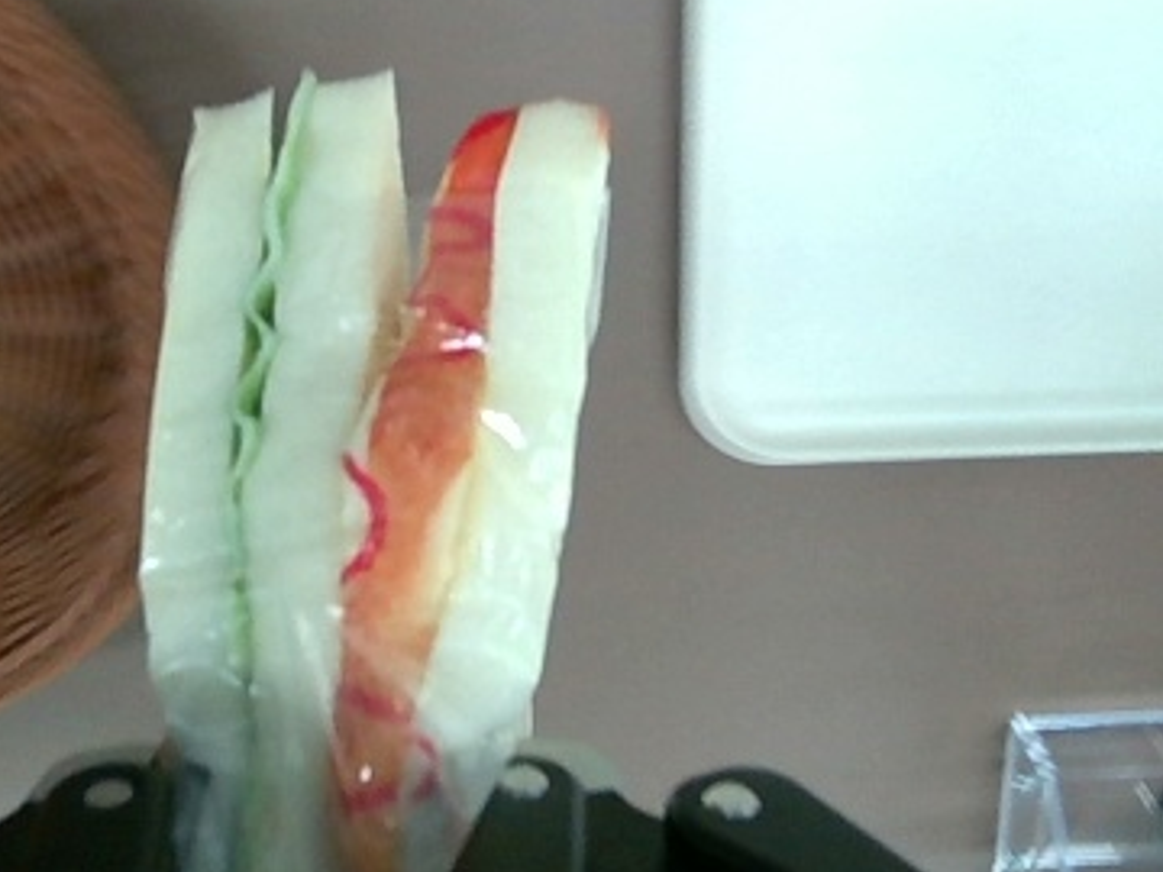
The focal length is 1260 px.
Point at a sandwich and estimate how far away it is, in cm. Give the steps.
Pixel: (302, 550)
Edges: (143, 535), (554, 582)
Apparent size = √((554 − 143)² + (582 − 535)²) = 414 px
Real size ≈ 4.3 cm
Distance from the camera = focal length × real size / apparent size = 1260 × 4.3 / 414 = 13.1 cm
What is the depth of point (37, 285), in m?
0.410
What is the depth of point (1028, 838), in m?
0.508
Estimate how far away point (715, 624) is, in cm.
47.5
